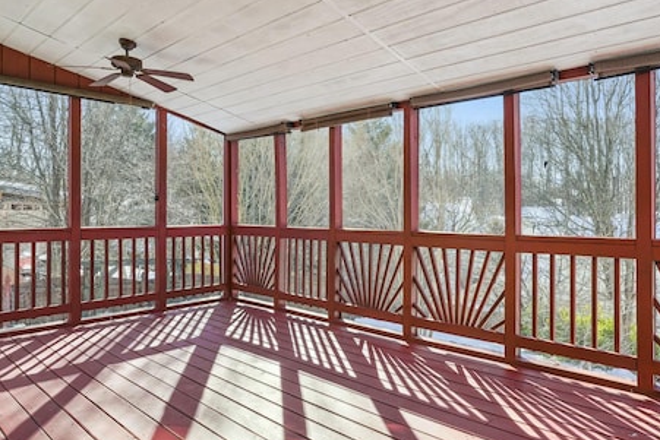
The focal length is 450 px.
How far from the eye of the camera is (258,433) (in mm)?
2521

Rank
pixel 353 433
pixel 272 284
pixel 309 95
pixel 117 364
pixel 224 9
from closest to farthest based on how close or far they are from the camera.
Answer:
pixel 353 433 → pixel 224 9 → pixel 117 364 → pixel 309 95 → pixel 272 284

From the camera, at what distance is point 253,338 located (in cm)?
439

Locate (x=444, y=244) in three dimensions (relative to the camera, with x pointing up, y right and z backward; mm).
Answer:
(-221, 1033, -3994)

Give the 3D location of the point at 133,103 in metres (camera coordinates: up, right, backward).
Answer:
(1.33, -2.20, -5.28)

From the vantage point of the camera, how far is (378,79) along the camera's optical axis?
384 cm

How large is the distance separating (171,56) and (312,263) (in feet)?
8.46

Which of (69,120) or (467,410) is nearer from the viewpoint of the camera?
(467,410)

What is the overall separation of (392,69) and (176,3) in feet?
5.39

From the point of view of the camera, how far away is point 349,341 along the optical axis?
4.27 meters

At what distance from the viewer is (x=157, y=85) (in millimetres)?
3753

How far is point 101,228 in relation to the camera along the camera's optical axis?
517cm

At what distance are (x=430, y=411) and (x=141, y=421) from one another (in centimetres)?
169

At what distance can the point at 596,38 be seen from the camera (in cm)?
271

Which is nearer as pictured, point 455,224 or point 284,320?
point 284,320

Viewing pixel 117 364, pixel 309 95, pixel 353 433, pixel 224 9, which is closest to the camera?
pixel 353 433

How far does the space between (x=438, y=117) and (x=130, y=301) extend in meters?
4.69

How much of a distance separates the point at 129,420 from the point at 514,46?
3.35 m

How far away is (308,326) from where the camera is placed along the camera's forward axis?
15.8 ft

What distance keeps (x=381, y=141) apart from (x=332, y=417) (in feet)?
17.6

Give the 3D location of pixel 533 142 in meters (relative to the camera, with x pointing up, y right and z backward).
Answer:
(0.90, 2.35, -5.03)

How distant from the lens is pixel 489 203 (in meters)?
5.85
